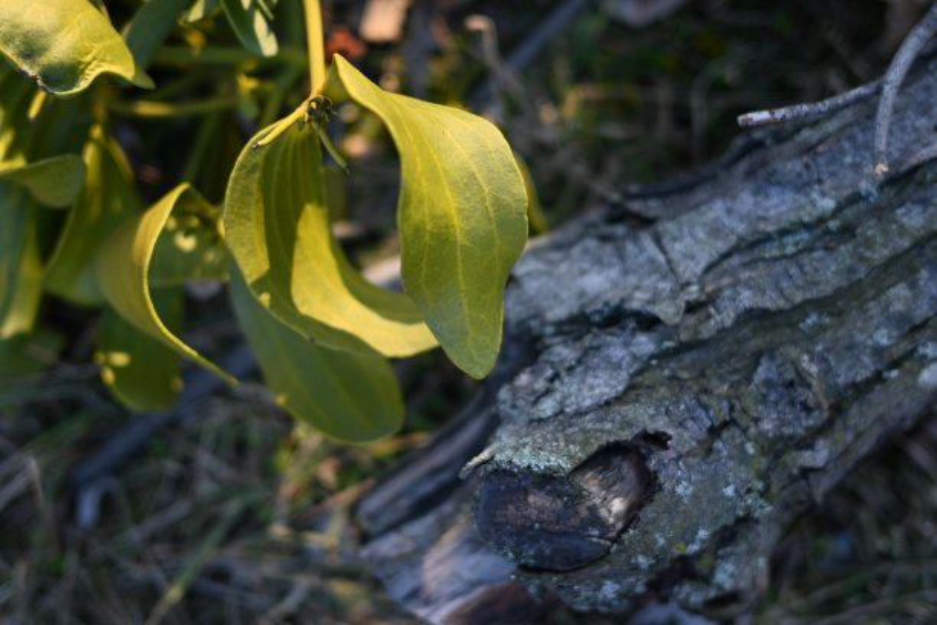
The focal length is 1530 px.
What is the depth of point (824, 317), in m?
0.278
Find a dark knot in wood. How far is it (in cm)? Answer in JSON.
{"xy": [562, 509], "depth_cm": 25.8}
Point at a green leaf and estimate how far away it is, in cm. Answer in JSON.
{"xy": [450, 215], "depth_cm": 24.9}
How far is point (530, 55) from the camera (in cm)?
39.7
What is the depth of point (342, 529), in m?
0.358
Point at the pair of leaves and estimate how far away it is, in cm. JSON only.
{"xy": [432, 233], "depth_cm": 24.8}
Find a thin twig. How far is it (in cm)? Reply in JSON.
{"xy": [809, 107], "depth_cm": 26.5}
